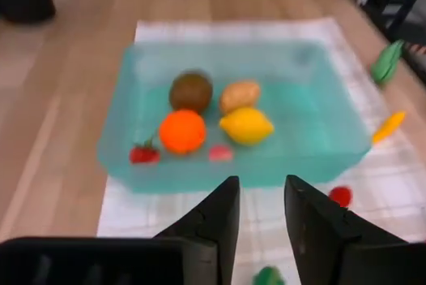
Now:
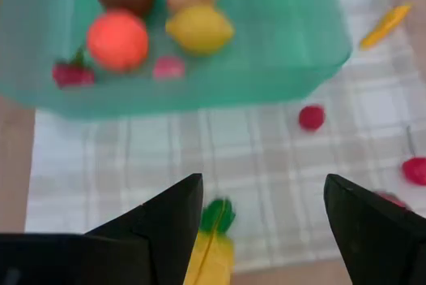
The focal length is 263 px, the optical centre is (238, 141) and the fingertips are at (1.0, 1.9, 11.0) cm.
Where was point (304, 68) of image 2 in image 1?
[331, 155]
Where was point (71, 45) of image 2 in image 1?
[144, 134]
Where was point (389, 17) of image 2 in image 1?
[390, 120]
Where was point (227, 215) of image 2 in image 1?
[278, 282]
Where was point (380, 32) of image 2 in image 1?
[385, 131]
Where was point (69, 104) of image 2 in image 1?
[138, 177]
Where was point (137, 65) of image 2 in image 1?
[195, 150]
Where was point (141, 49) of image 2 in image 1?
[200, 138]
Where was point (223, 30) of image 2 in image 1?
[266, 124]
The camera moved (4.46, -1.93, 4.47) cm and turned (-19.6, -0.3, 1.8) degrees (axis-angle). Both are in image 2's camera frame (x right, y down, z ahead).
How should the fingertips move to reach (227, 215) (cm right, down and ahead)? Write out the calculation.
In image 1: (278, 282)
Lens distortion: small
Corrected for the turn = (278, 282) rotated by (19.6, 0.3, -1.8) degrees = (278, 180)
Disparity in x = 278 - 227 = 51 px
Pixels from centre = 278 - 238 = 40 px
Depth = (focal length * move right - pixels from centre * move ahead) / disparity = (263 * 4.46 - 40 * 4.47) / 51 = (1172.98 - 178.8) / 51 = 994.18 / 51 = 19.5 cm
Right of the camera = (x - centre x) * depth / focal length = (227 - 238) * 19.5 / 263 = -0.8 cm
Down from the camera = (y - centre y) * depth / focal length = (215 - 141) * 19.5 / 263 = 5.5 cm
Offset = (right, down, depth) - fingertips = (-0.8, 5.5, 19.5) - (1.0, 1.9, 11.0) = (-1.8, 3.6, 8.5) cm
Between the fingers? no
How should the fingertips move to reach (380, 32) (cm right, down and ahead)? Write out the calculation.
In image 1: (385, 131)
Lens distortion: small
Corrected for the turn = (385, 131) rotated by (19.6, 0.3, -1.8) degrees = (397, 30)
Disparity in x = 397 - 380 = 17 px
Pixels from centre = 397 - 238 = 159 px
Depth = (focal length * move right - pixels from centre * move ahead) / disparity = (263 * 4.46 - 159 * 4.47) / 17 = (1172.98 - 710.73) / 17 = 462.25 / 17 = 27.2 cm
Right of the camera ≈ 14.8 cm
Down from the camera ≈ -11.4 cm
Offset = (right, down, depth) - fingertips = (14.8, -11.4, 27.2) - (1.0, 1.9, 11.0) = (13.8, -13.3, 16.2) cm
Between the fingers? no
